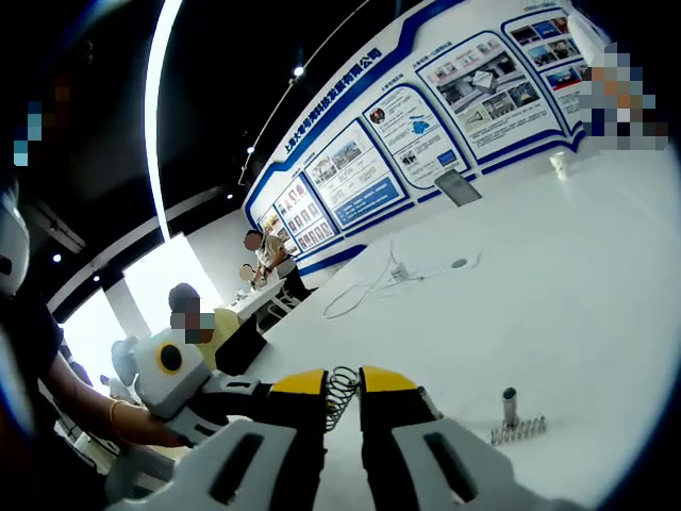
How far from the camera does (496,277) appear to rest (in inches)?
13.11

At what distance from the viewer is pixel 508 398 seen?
10.5 cm

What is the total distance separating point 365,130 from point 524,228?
2229mm

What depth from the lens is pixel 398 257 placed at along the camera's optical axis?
78.4 cm

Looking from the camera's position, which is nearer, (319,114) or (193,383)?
(193,383)

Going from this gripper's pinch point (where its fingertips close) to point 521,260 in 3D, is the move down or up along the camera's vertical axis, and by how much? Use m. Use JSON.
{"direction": "up", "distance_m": 0.067}

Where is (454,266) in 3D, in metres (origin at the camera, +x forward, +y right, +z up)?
(0.471, 0.254, -0.008)

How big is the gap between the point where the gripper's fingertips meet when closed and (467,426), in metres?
0.149

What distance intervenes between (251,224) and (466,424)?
5374mm

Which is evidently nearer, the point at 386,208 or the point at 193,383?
the point at 193,383

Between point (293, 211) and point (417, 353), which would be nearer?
point (417, 353)

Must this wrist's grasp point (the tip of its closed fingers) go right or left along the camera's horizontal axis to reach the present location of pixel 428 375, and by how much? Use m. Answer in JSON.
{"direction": "right", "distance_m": 0.103}

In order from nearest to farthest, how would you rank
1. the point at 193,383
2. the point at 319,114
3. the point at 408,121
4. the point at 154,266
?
1. the point at 193,383
2. the point at 408,121
3. the point at 319,114
4. the point at 154,266

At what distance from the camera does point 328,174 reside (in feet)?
9.185

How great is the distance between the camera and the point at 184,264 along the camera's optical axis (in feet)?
12.630

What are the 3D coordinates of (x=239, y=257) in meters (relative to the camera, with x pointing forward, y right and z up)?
(4.660, -2.351, 0.139)

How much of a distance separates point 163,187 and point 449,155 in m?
4.119

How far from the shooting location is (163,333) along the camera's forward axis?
13.4cm

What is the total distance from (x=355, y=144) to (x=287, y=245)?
8.518ft

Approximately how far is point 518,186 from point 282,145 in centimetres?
322.9

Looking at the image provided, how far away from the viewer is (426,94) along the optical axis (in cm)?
153.6

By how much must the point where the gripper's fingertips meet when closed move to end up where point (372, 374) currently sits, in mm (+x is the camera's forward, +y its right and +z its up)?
(-30, 9, 10)

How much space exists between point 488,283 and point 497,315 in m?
0.092

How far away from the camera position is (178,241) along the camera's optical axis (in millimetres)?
3843

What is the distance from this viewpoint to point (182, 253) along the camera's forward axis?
3.860m

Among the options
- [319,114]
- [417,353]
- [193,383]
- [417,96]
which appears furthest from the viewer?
[319,114]

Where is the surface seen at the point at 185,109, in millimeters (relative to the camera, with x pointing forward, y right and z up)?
(1720, -1949, 1895)
